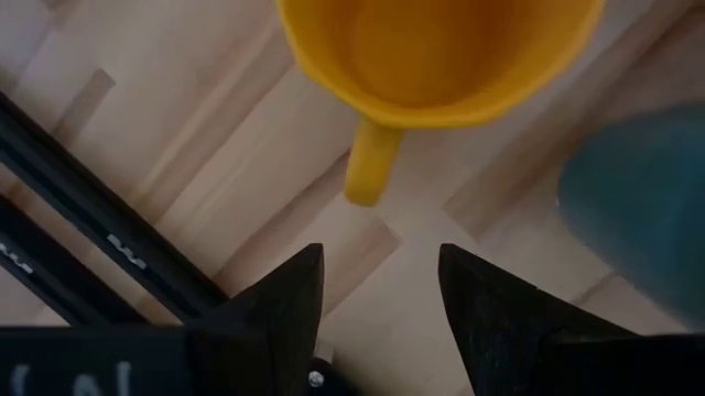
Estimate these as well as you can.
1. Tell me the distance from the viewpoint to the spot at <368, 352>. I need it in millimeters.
205 mm
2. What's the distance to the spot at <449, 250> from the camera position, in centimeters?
10.2 cm
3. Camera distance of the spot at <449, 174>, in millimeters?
190 mm
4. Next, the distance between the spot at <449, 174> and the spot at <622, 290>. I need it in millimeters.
116 mm
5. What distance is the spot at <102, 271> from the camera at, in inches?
8.6 in
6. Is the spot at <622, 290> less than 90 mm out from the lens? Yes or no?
no
